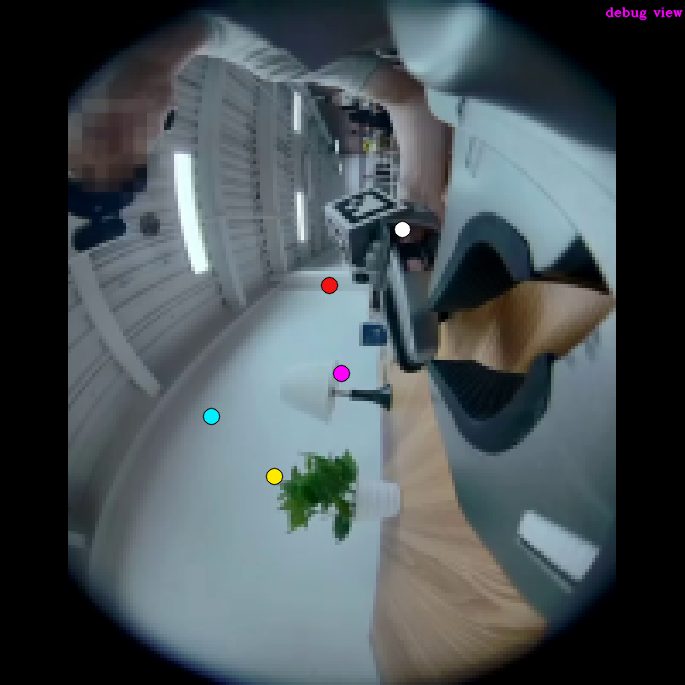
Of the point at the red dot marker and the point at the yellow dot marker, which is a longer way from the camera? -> the point at the red dot marker
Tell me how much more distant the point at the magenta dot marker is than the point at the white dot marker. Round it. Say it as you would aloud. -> one hundred seven centimetres
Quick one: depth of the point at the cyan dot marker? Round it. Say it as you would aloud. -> eighty-four centimetres
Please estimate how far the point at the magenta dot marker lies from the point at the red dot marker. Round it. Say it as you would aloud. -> one hundred eighty-five centimetres
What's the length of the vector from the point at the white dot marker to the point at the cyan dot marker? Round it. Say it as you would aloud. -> one hundred thirty-one centimetres
